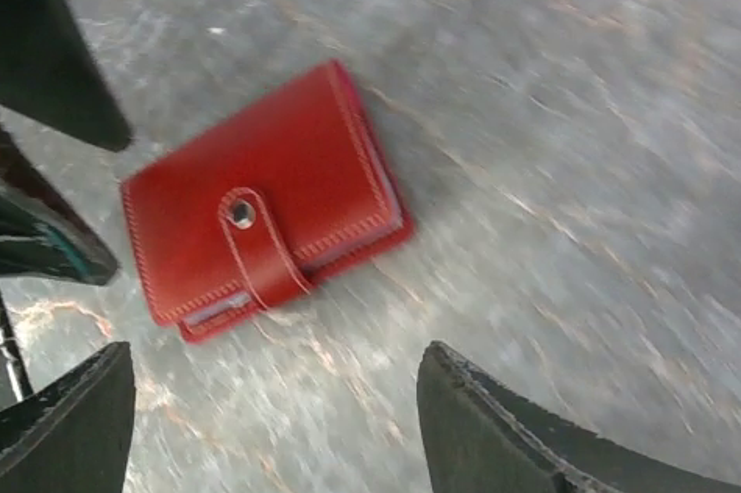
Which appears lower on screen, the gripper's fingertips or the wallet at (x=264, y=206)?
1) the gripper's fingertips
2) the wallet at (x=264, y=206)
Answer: 1) the gripper's fingertips
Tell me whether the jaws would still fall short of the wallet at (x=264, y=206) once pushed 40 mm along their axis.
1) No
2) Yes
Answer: 2) Yes
